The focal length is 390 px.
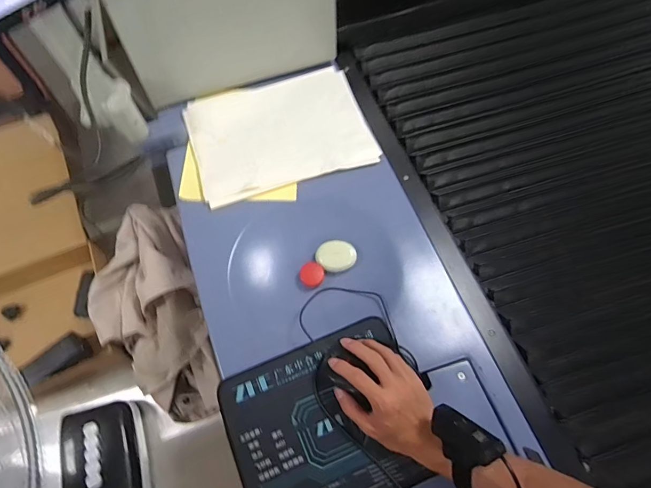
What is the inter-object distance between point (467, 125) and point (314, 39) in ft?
1.063

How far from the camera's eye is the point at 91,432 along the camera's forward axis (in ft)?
2.200

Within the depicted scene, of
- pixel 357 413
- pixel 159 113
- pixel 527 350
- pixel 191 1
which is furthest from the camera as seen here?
pixel 159 113

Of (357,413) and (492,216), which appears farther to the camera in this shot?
(492,216)

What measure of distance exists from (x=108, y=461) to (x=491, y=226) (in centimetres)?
77.1

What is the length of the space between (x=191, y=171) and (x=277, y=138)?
0.164 m

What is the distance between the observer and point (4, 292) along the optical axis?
2.668 feet

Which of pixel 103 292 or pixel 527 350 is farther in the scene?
pixel 103 292

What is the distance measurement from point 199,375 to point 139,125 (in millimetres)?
467

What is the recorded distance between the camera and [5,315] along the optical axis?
2.647ft

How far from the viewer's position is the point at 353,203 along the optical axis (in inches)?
26.35

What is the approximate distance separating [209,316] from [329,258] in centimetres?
20.7

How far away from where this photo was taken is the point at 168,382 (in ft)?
2.268

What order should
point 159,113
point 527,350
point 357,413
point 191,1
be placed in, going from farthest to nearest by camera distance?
point 159,113
point 191,1
point 527,350
point 357,413

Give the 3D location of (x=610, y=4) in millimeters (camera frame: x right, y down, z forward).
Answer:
(639, -542, 959)

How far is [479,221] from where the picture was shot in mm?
658

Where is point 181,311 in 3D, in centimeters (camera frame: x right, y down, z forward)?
(-27.3, 12.9, 71.8)

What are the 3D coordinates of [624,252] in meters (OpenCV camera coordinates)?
(0.474, 0.013, 0.682)

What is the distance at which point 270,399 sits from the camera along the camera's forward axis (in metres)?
0.520

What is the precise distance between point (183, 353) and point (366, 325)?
1.145ft

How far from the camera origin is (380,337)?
1.834 feet

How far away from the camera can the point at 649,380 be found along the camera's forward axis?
1.975 ft

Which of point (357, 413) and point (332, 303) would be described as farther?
point (332, 303)
